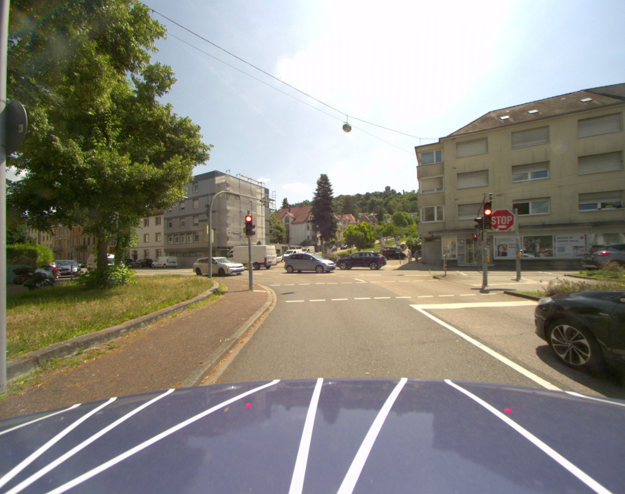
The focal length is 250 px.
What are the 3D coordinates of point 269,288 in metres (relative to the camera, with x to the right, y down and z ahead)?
(-2.04, 2.03, 11.97)

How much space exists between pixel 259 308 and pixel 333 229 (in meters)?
62.9

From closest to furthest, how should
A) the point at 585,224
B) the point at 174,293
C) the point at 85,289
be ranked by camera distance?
the point at 174,293 < the point at 85,289 < the point at 585,224

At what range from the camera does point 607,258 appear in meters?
11.6

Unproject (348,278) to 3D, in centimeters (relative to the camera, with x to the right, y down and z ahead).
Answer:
(226, 193, 1508)

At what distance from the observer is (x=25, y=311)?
6.60 m

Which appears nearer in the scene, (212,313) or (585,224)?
(212,313)

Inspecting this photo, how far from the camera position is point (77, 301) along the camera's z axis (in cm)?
799

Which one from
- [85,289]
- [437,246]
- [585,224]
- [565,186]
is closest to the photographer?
[85,289]

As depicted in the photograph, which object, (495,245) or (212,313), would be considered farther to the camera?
(495,245)

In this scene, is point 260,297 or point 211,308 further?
point 260,297

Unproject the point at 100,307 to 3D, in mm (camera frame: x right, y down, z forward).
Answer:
(-5485, 1569, 6585)

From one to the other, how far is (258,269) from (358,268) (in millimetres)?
10233

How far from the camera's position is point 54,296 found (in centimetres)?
886

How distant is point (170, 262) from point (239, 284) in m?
31.9

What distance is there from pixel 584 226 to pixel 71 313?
29.1m

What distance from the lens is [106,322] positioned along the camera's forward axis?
4974 millimetres

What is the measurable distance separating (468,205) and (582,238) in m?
8.33

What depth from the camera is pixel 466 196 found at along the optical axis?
22.7 meters

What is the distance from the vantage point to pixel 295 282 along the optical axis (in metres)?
14.2

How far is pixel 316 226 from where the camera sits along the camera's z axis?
72.4m

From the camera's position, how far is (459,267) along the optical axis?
21.7 meters

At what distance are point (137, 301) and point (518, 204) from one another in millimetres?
31528
